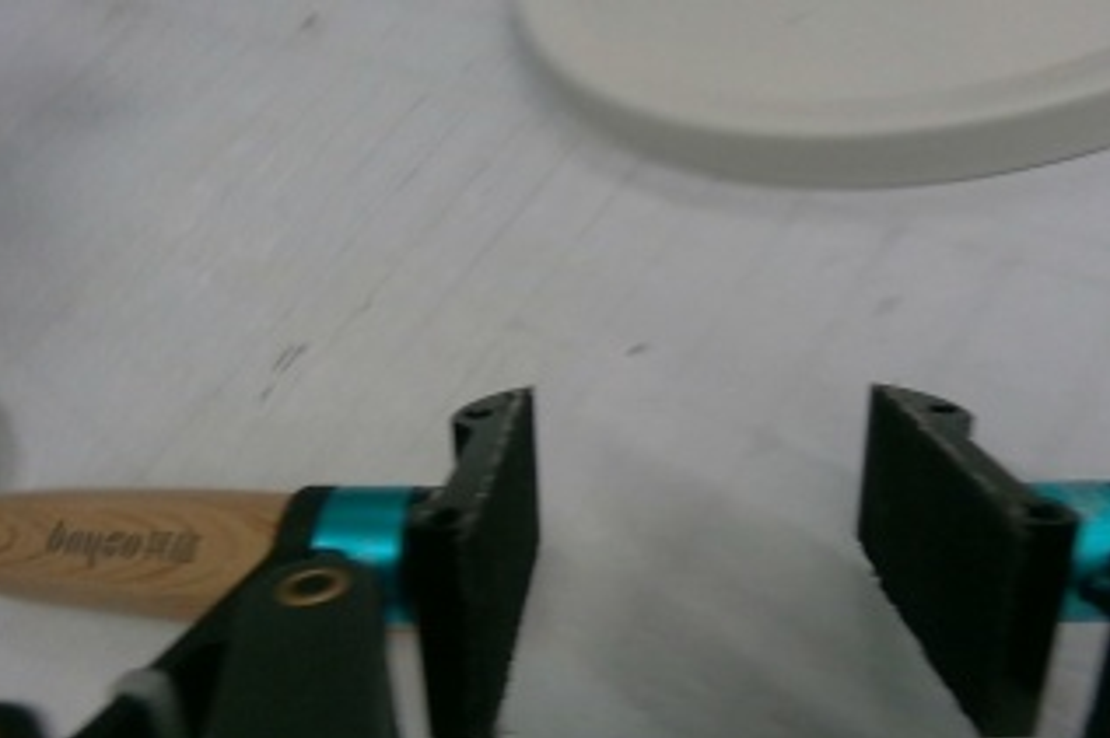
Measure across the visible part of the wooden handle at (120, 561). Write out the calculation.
Real size: about 2.2 cm
Endpoints: (120, 491), (120, 610)
Size in pixels = 610 - 491 = 119 px
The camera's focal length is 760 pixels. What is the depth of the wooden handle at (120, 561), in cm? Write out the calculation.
Depth = focal length * real size / size in pixels = 760 * 2.2 / 119 = 14.1 cm
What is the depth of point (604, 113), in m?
0.167
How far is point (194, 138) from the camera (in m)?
0.240
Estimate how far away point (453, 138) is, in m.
0.194
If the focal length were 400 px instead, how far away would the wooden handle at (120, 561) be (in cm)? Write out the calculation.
Depth = focal length * real size / size in pixels = 400 * 2.2 / 119 = 7.4 cm
